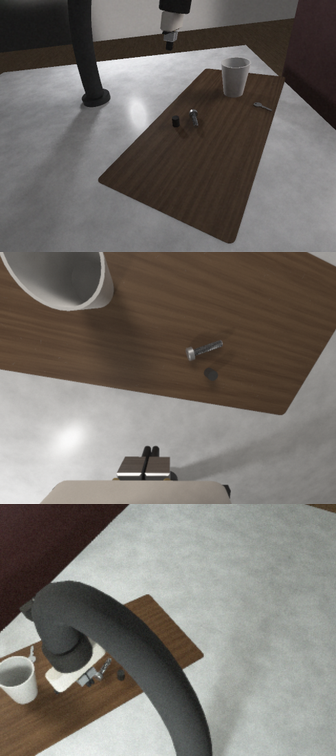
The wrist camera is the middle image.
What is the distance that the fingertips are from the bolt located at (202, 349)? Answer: 186 millimetres.
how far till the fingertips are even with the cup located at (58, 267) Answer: 72 millimetres.
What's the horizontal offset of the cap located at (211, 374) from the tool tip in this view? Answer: Right by 90 millimetres.
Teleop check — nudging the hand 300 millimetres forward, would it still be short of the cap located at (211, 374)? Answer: No.
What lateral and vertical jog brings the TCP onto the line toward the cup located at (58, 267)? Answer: Left by 115 millimetres; up by 197 millimetres.
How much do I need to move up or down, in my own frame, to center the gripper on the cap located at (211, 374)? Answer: Up by 67 millimetres.
